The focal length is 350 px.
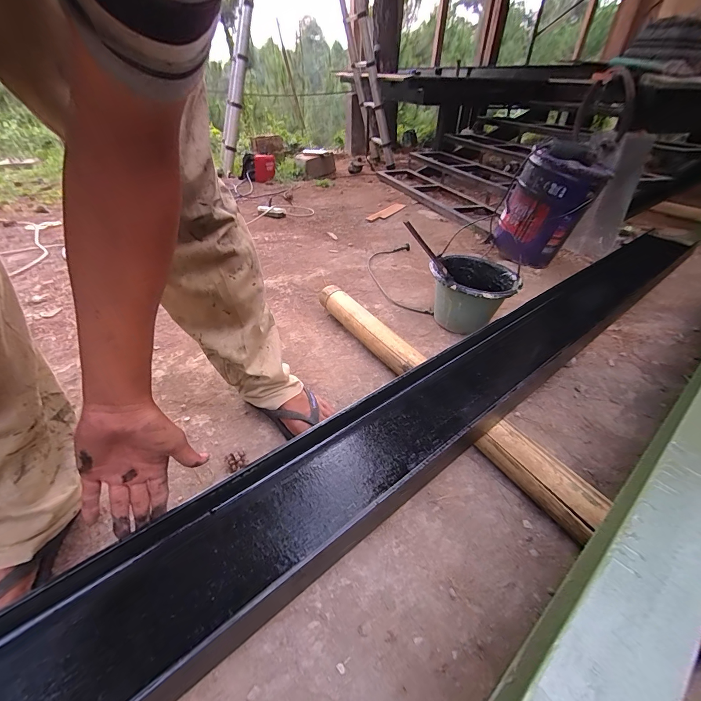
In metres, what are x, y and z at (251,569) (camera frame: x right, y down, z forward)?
(-0.116, 0.258, 0.412)

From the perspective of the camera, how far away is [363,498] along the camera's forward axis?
0.488 m

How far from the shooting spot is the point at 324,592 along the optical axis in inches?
18.69

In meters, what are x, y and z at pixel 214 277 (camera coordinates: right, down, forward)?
(-0.208, -0.112, 0.539)

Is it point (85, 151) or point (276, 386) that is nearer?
point (85, 151)

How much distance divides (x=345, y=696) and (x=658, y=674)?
307mm

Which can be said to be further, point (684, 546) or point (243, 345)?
point (243, 345)

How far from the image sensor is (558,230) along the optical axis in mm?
1283

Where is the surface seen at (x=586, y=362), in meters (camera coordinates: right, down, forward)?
(0.648, 0.032, 0.960)

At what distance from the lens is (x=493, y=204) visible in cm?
203.2

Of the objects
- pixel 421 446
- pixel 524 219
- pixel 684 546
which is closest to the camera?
pixel 684 546

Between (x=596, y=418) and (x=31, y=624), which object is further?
(x=596, y=418)

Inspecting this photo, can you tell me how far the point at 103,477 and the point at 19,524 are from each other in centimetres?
17.4

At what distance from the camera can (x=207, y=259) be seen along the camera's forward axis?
0.518 meters

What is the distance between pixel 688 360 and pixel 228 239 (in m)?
1.311

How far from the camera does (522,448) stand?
0.621 metres

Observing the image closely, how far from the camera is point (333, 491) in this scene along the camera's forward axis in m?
0.493

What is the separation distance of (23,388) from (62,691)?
318 mm

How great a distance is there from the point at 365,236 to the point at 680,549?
153.4 centimetres

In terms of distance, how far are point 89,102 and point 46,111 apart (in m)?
0.185

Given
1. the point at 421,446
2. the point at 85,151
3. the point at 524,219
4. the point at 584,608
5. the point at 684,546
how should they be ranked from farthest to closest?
the point at 524,219, the point at 421,446, the point at 684,546, the point at 584,608, the point at 85,151

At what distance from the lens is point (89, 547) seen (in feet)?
1.683

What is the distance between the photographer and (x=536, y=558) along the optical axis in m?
0.532
